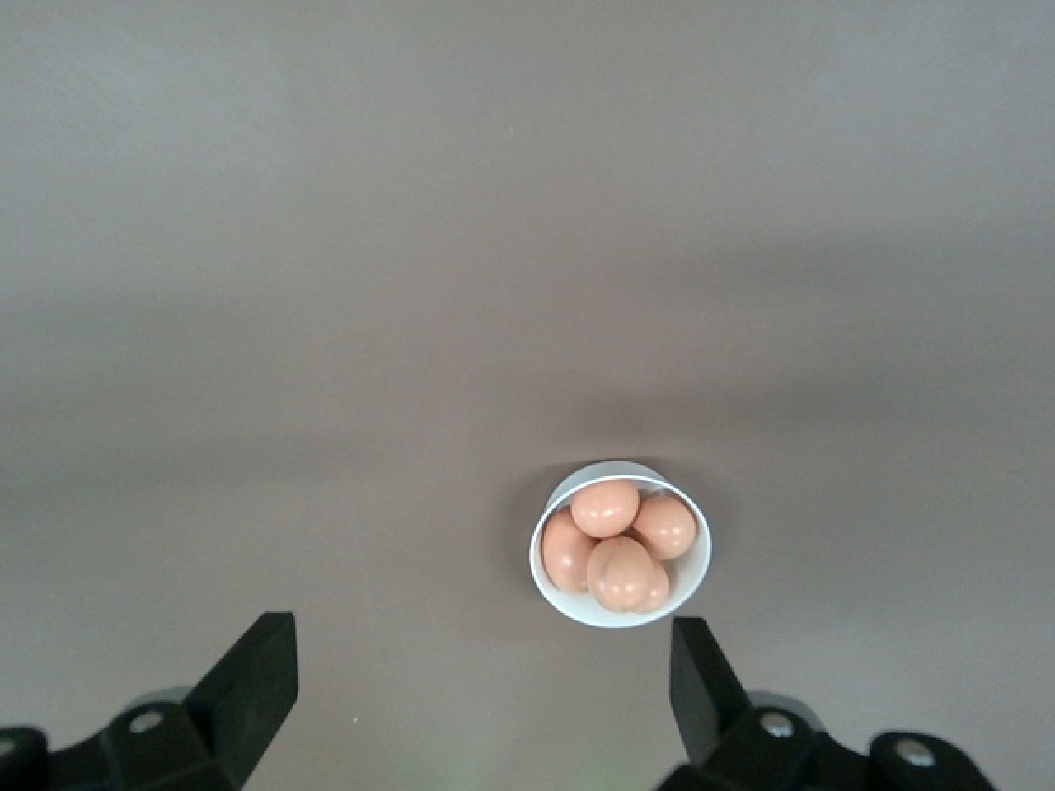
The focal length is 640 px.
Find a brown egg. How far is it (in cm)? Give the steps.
Pixel: (566, 544)
Edges: (558, 588), (573, 523)
Span in the image = √((573 - 558)² + (588 - 523)²) = 67 px
Actual span ≈ 4.4 cm
Depth = focal length × actual span / span in the image = 640 × 4.4 / 67 = 42.0 cm
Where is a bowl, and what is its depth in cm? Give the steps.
Pixel: (686, 569)
Edges: (543, 510), (698, 587)
Span in the image = √((698 - 543)² + (587 - 510)²) = 173 px
Actual span ≈ 11.4 cm
Depth = focal length × actual span / span in the image = 640 × 11.4 / 173 = 42.2 cm
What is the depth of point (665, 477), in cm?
44.1
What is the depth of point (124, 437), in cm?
42.5
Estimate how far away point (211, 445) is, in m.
0.43
